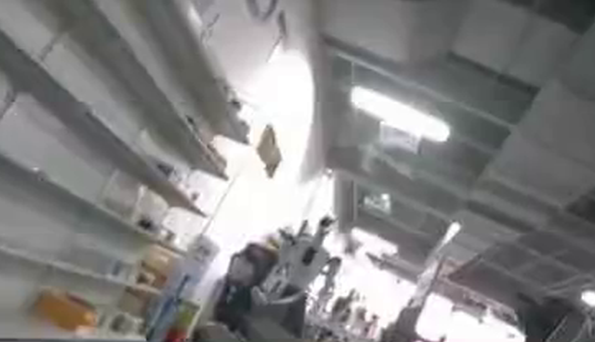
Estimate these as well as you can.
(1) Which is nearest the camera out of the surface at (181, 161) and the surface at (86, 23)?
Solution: the surface at (86, 23)
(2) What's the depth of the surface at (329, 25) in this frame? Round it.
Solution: ~6.3 metres
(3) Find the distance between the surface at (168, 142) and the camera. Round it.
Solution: ~4.0 metres
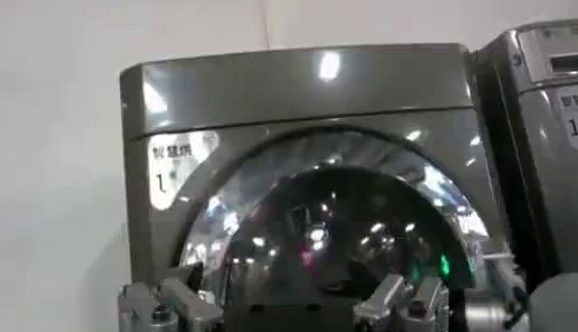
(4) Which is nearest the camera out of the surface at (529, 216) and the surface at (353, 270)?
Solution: the surface at (353, 270)
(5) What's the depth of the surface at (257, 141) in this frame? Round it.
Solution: ~0.7 metres
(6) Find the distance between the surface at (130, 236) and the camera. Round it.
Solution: ~0.6 metres
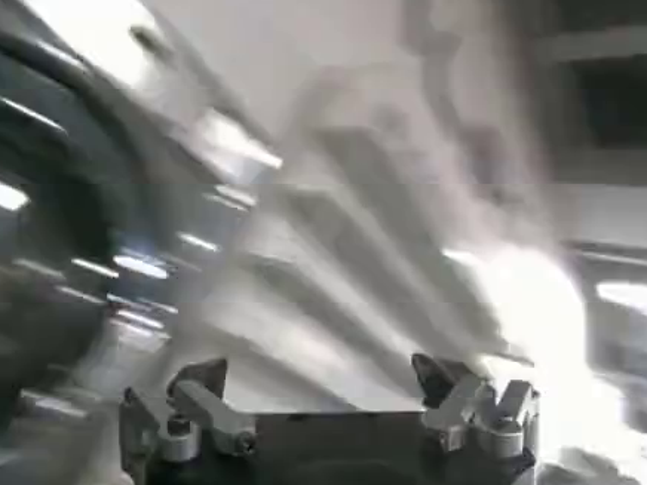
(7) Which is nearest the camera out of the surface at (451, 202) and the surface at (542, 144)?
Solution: the surface at (451, 202)
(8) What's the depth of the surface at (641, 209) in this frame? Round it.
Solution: ~5.1 metres
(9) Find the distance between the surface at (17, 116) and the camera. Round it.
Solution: ~0.6 metres
